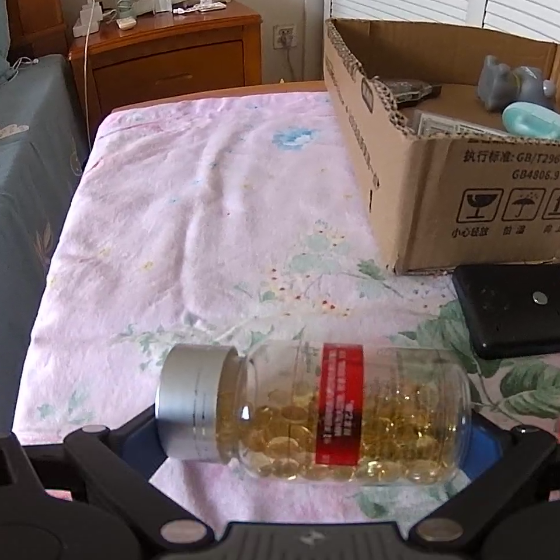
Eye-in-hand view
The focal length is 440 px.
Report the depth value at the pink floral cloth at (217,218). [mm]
The camera is 240 millimetres from the pink floral cloth at (217,218).
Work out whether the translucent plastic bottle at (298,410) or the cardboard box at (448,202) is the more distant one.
Farther: the cardboard box
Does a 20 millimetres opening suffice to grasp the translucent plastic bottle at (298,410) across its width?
No.
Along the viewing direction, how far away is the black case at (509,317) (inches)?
Around 7 inches.
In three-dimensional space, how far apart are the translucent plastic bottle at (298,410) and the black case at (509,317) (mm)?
Just about 117 millimetres.
